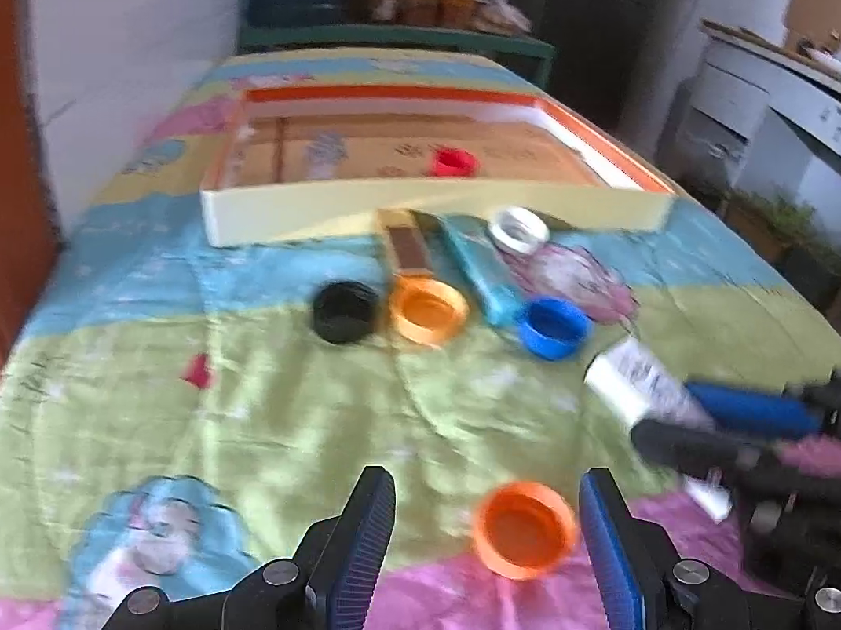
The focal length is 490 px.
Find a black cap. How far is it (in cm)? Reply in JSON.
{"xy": [345, 311], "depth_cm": 20.3}
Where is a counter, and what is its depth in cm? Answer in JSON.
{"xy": [814, 114], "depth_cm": 99.1}
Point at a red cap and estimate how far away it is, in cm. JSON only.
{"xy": [453, 162], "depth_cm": 33.3}
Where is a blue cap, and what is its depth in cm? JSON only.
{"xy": [553, 328], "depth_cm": 22.5}
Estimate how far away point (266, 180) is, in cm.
28.2
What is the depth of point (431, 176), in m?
0.32
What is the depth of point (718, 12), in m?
1.68
